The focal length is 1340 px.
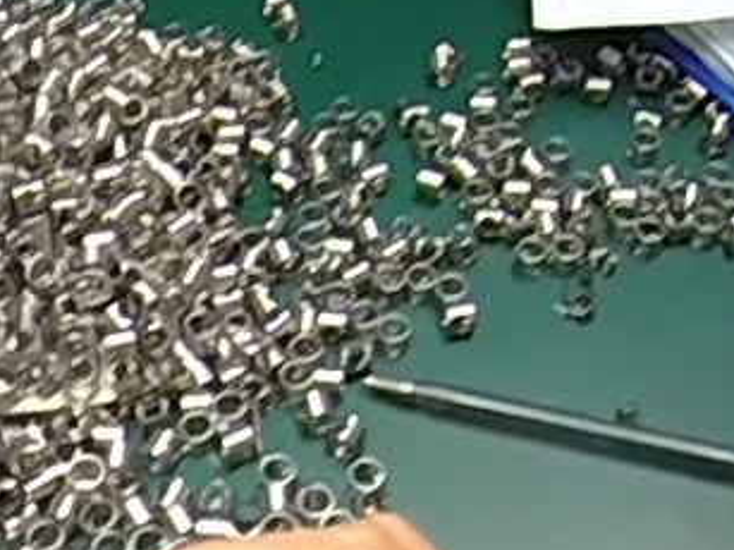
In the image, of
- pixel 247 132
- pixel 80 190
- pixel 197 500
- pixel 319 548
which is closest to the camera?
pixel 319 548

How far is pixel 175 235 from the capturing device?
413 mm

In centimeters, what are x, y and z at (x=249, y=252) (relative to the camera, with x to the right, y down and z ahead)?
(-3.7, -0.7, 41.8)

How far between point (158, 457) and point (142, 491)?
0.50 inches

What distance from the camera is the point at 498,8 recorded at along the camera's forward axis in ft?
1.582

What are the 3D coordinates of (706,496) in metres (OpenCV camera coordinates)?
(0.095, 0.062, 0.373)

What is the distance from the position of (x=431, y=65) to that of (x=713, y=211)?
0.384 feet

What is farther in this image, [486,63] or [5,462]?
[486,63]

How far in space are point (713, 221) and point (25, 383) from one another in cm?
21.9

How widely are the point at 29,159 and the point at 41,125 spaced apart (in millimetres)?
15

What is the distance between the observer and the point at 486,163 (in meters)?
0.445

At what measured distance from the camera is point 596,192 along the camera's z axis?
439mm

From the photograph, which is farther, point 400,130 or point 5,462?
point 400,130

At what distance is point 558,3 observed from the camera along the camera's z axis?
0.467 metres

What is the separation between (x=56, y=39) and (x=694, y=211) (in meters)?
0.226

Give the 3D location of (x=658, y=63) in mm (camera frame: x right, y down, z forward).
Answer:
(105, -76, 477)

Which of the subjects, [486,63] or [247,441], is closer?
[247,441]

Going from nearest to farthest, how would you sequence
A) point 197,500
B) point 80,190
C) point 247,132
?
point 197,500 < point 80,190 < point 247,132

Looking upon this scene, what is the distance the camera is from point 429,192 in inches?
17.35

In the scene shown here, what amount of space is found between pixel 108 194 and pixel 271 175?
57 millimetres

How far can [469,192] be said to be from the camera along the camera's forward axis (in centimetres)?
43.8

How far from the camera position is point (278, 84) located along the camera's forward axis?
46.9 centimetres

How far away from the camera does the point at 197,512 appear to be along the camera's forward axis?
35.8 centimetres
